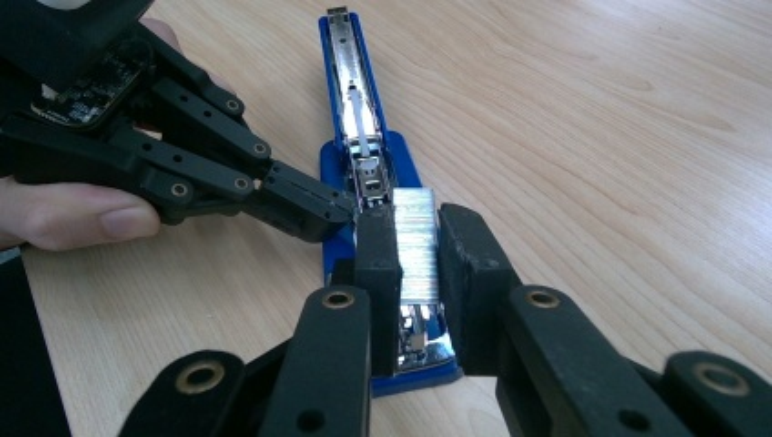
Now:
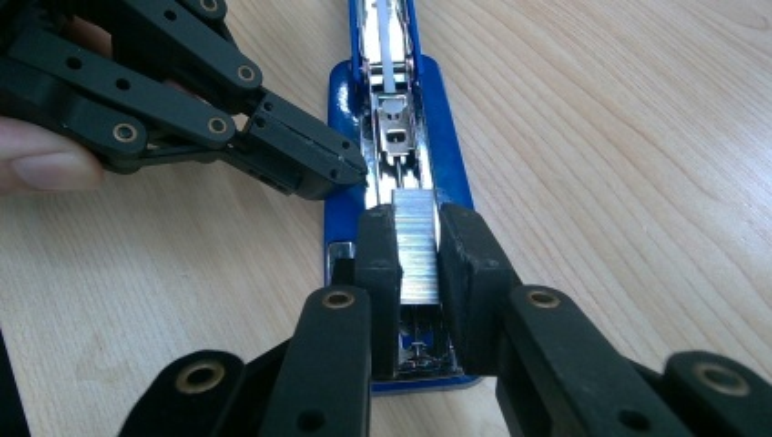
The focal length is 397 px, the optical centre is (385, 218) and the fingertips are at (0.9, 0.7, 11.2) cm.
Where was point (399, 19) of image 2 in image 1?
[368, 105]
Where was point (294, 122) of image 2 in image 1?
[295, 180]
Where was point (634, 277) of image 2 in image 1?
[580, 279]
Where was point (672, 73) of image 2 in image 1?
[585, 126]
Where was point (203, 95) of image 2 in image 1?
[229, 166]
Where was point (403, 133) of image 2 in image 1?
[378, 183]
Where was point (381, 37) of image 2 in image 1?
[356, 119]
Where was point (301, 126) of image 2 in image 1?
[301, 182]
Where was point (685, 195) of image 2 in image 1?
[610, 212]
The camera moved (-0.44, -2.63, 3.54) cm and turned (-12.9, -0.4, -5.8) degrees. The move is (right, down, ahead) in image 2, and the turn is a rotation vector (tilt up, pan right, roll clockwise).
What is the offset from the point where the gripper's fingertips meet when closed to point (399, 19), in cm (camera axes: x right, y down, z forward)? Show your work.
Match in image 1: (368, 105)
Lens distortion: small, but the shift is too small to rely on once the turn is undone
Depth ≈ 15.3 cm
Right of the camera = (x - centre x) * depth / focal length = (399 - 385) * 15.3 / 397 = 0.5 cm
Down from the camera = (y - centre y) * depth / focal length = (19 - 218) * 15.3 / 397 = -7.7 cm
Offset = (right, down, depth) - fingertips = (0.5, -7.7, 15.3) - (0.9, 0.7, 11.2) = (-0.4, -8.4, 4.1) cm
Between the fingers? no
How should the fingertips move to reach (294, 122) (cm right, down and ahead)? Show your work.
Match in image 1: (295, 180)
Lens distortion: small
Corrected for the turn = (295, 180) rotated by (12.9, 0.4, 5.8) degrees = (303, 77)
Shift in y = 77 - 122 = -45 px
Pixels from centre = 77 - 218 = -141 px
Depth = (focal length * move down - pixels from centre * move ahead) / shift = (397 * (-2.63) - (-141) * 3.54) / (-45) = (-1044.11 - (-499.14)) / (-45) = -544.97 / (-45) = 12.1 cm
Right of the camera = (x - centre x) * depth / focal length = (294 - 385) * 12.1 / 397 = -2.8 cm
Down from the camera = (y - centre y) * depth / focal length = (122 - 218) * 12.1 / 397 = -2.9 cm
Offset = (right, down, depth) - fingertips = (-2.8, -2.9, 12.1) - (0.9, 0.7, 11.2) = (-3.7, -3.6, 0.9) cm
Between the fingers? no
